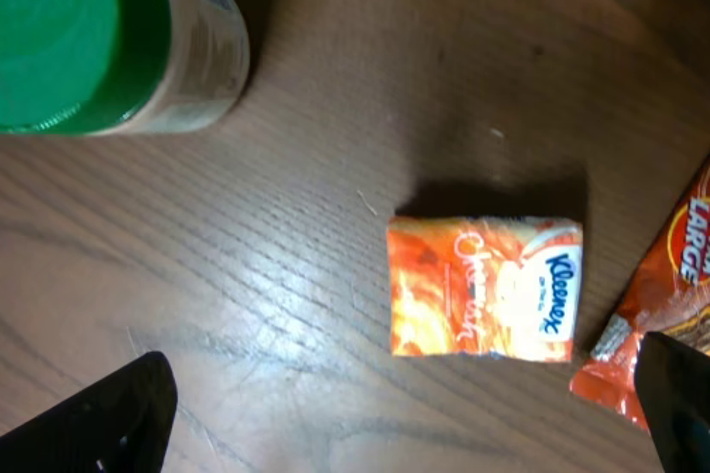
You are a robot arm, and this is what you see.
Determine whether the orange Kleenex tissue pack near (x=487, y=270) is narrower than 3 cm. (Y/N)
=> N.
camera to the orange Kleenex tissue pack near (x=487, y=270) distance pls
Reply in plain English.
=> The distance between the lens and the orange Kleenex tissue pack near (x=487, y=270) is 167 mm.
